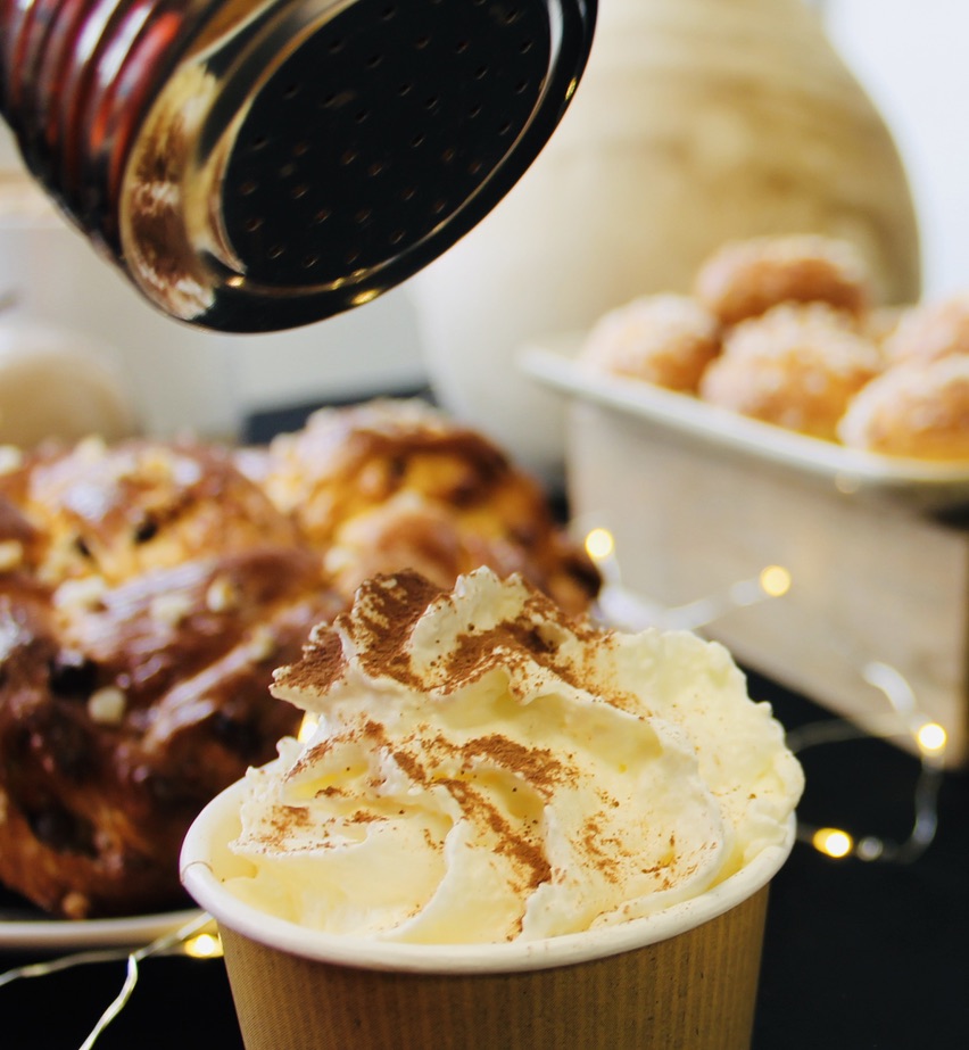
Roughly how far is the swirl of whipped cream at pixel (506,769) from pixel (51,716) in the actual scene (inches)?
roughly 4.4 inches

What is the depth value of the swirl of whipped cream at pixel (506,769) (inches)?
roughly 11.8 inches

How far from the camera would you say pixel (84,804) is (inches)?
roughly 14.8 inches

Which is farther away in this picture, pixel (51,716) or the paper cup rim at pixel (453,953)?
pixel (51,716)

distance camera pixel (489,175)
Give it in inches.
roughly 11.6 inches

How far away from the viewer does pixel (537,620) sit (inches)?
roughly 12.5 inches

